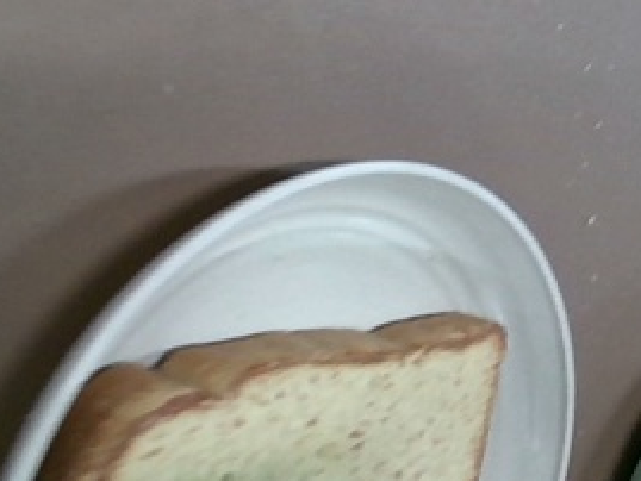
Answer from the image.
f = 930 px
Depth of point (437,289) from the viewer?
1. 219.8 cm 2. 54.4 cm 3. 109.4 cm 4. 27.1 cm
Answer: 4.
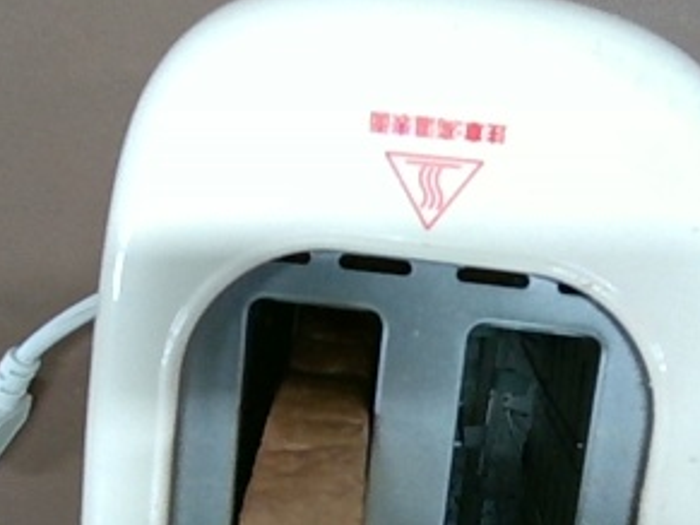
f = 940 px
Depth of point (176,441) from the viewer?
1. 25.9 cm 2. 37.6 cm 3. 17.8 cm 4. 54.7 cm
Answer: 3.
